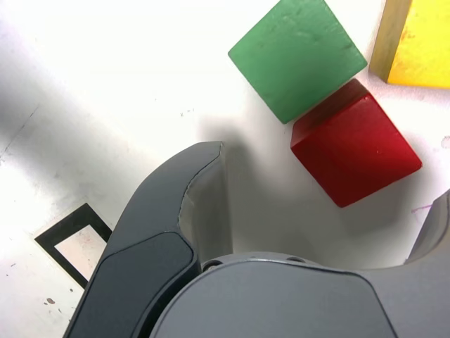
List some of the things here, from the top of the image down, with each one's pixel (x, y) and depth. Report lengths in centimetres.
yellow block: [412, 48], 9.7 cm
green cube: [299, 53], 10.8 cm
red cube: [348, 143], 11.9 cm

